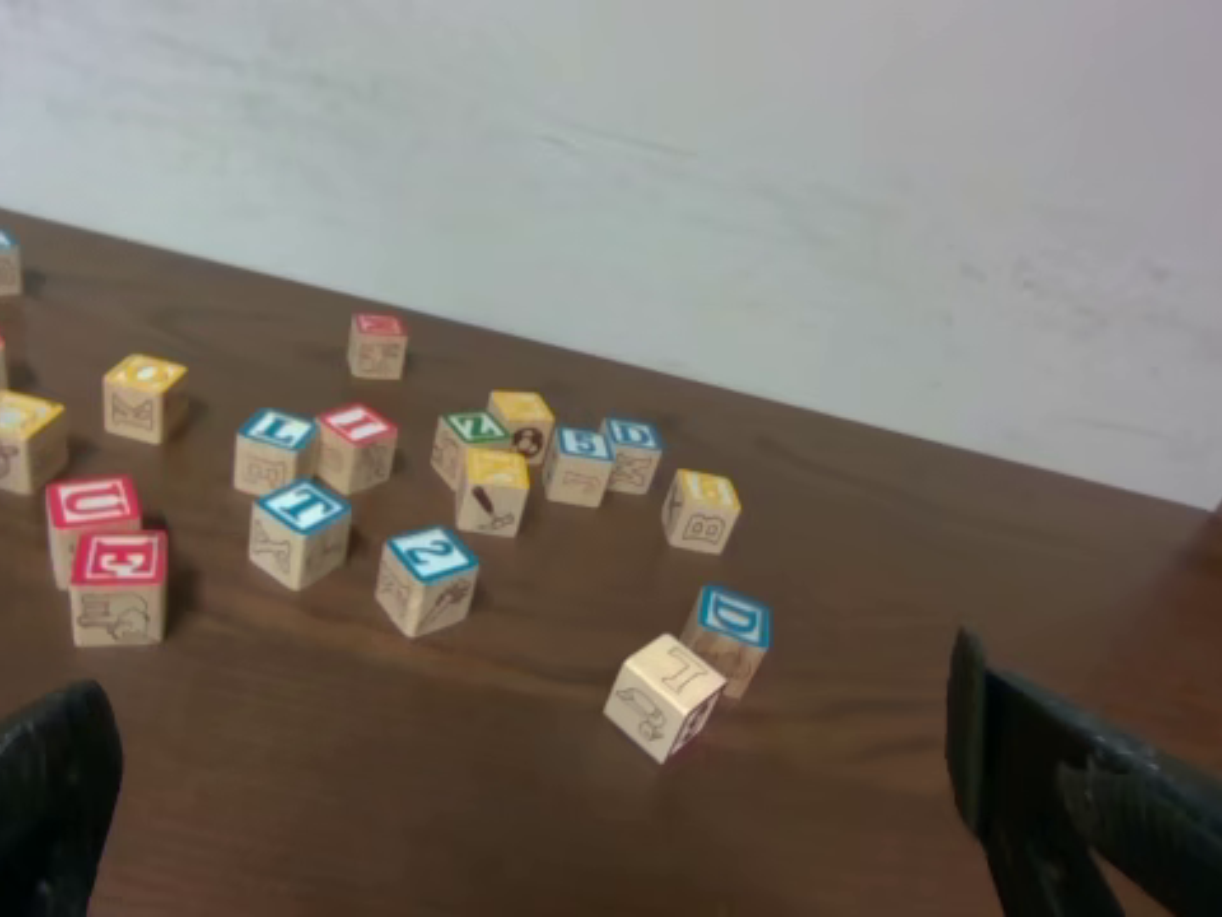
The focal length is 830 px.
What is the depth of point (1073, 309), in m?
0.591
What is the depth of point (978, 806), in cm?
9.1
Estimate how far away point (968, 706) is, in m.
0.093
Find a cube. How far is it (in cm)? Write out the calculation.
Location: (668, 686)
Endpoints: (624, 663), (702, 729)
Apparent size = √((702 - 624)² + (729 - 663)²) = 102 px
Physical size ≈ 3.9 cm
Depth = focal length × physical size / apparent size = 830 × 3.9 / 102 = 31.7 cm
